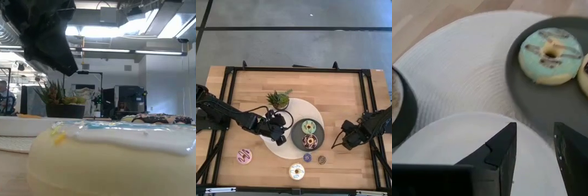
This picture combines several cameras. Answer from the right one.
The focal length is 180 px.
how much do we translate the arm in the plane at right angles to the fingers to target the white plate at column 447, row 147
Left 8.5 cm / down 6.2 cm
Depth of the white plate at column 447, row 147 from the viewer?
19.8 cm
